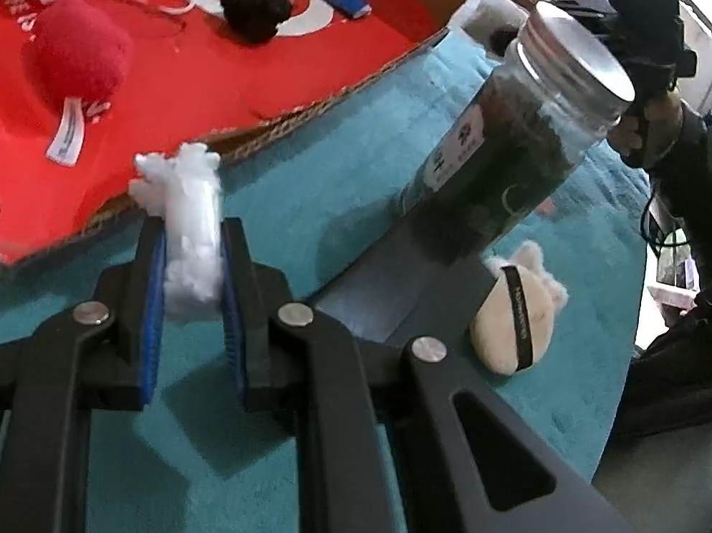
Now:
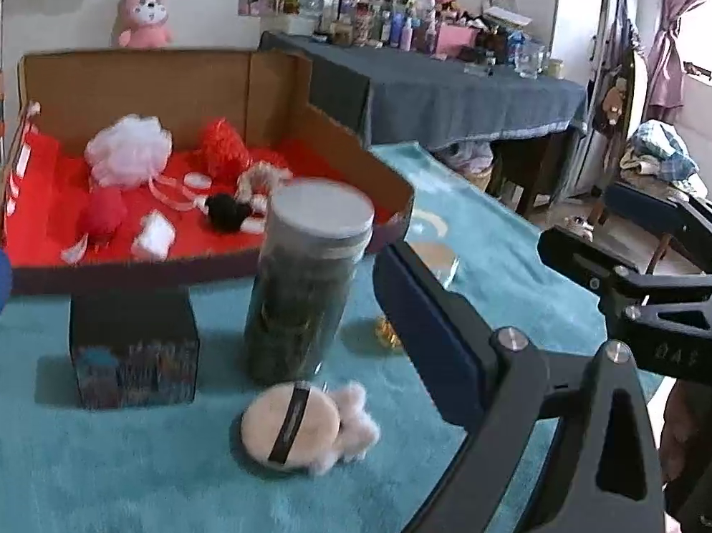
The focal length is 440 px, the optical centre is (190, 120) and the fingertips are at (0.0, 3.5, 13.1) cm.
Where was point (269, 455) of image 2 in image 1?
[516, 363]
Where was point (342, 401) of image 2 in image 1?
[530, 267]
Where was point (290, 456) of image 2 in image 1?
[534, 354]
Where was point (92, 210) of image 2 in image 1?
[65, 46]
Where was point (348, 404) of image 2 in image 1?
[535, 269]
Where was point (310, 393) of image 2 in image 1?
[519, 272]
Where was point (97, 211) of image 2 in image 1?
[79, 45]
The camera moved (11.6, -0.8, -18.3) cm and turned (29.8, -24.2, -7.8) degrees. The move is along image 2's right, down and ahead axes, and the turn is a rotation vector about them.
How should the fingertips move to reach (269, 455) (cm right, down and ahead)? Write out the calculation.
Match in image 1: (516, 363)
Lens distortion: too large to triangulate
Depth ~ 17.7 cm
Right of the camera ~ 4.1 cm
Down from the camera ~ 17.5 cm
Offset = (right, down, depth) - fingertips = (4.1, 17.5, 17.7) - (0.0, 3.5, 13.1) = (4.1, 14.0, 4.6) cm
Between the fingers? no
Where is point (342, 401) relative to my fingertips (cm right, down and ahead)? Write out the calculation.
Match in image 1: (530, 267)
Lens distortion: too large to triangulate
Depth ~ 20.7 cm
Right of the camera ~ 8.8 cm
Down from the camera ~ 16.4 cm
Offset = (right, down, depth) - fingertips = (8.8, 16.4, 20.7) - (0.0, 3.5, 13.1) = (8.8, 12.9, 7.6) cm
Between the fingers? no
